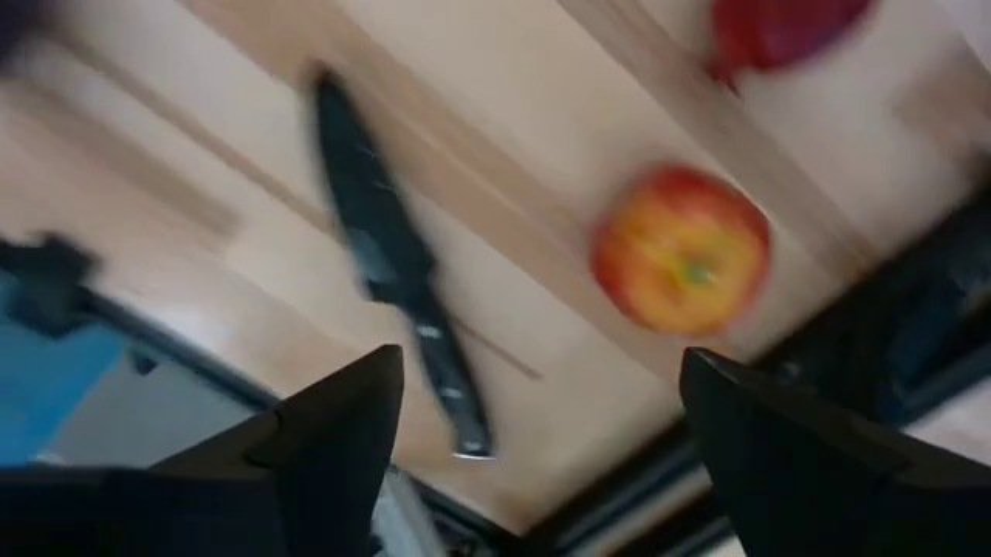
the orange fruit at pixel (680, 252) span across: 5.6 centimeters.
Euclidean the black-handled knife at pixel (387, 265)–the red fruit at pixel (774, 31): 15.8 centimeters.
